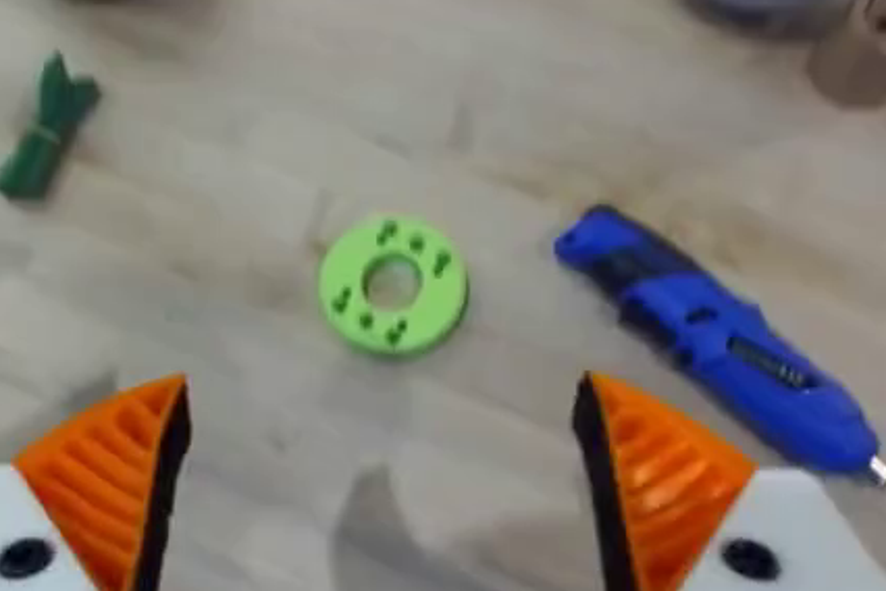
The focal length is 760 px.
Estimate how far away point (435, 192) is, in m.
0.491
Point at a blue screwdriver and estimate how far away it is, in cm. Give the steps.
Position in the image: (714, 342)
Opposite edges: (701, 388), (763, 317)
Apparent span = √((763 - 701)² + (388 - 317)²) = 94 px
Real span ≈ 5.0 cm
Depth = focal length · real span / apparent span = 760 · 5.0 / 94 = 40.4 cm
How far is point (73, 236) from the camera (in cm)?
50.8
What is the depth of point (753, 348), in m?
0.404
